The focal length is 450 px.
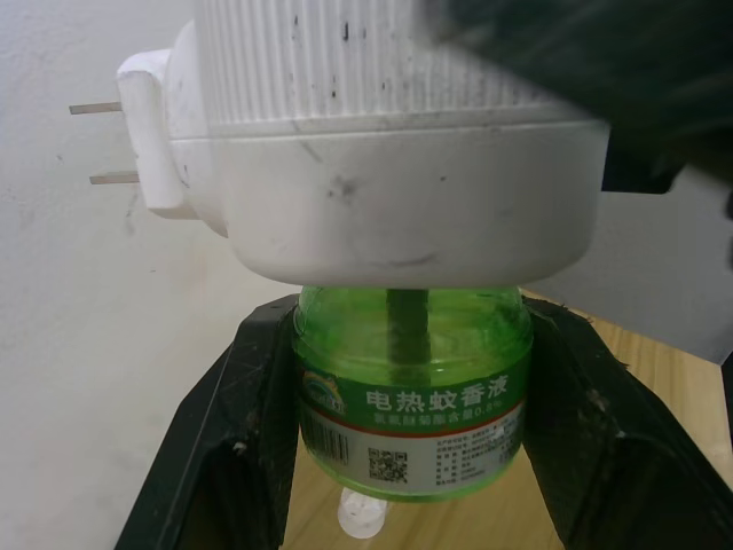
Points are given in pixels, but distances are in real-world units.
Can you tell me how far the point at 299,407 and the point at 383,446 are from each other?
1.7cm

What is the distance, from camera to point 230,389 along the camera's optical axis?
64mm

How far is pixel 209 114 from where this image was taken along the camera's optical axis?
0.187 ft

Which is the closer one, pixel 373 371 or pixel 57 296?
pixel 373 371

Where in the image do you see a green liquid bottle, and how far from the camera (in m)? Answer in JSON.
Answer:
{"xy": [411, 391], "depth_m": 0.063}

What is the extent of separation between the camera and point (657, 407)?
0.198 feet

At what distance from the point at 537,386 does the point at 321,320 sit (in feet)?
0.123

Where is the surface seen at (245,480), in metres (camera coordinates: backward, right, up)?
(-0.060, -0.016, -0.028)

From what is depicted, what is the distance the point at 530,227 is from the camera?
0.173 feet

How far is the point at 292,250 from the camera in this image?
0.181ft

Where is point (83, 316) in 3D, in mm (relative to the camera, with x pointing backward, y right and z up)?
(-241, -151, -24)

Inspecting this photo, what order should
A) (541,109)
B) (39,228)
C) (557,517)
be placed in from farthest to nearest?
(39,228), (557,517), (541,109)

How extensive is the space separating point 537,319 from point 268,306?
0.048m

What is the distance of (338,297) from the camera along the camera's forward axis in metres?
0.070

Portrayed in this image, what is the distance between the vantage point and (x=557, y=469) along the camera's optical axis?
69mm

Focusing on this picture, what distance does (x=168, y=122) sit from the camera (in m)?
0.062

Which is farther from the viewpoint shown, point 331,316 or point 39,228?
point 39,228
